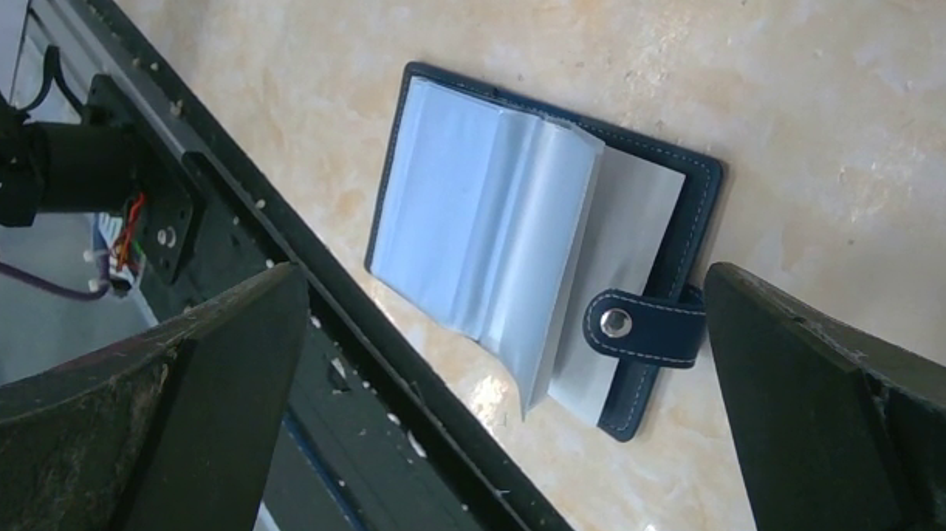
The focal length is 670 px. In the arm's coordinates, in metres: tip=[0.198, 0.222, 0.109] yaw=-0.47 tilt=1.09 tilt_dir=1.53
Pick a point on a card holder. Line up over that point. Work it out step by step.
Card holder: at (655, 346)
Where the gripper would land: (680, 262)
Gap right in the picture ≈ -0.002 m
Gap up in the picture ≈ -0.026 m
Picture right, in the arm's axes = (cos(yaw), sin(yaw)) = (cos(-0.47), sin(-0.47)) = (0.892, -0.453)
Picture up, in the arm's axes = (-sin(yaw), cos(yaw)) = (0.453, 0.892)
Move = gap right × picture right + gap up × picture up = -0.002 × (0.892, -0.453) + (-0.026) × (0.453, 0.892) = (-0.014, -0.022) m
New position = tip + move = (0.198, 0.222) + (-0.014, -0.022) = (0.184, 0.200) m
Length of the move = √((-0.014)² + (-0.022)²) = 0.026 m
Lined up before moving (within 0.02 m)? 0.026 ≥ 0.02, so no
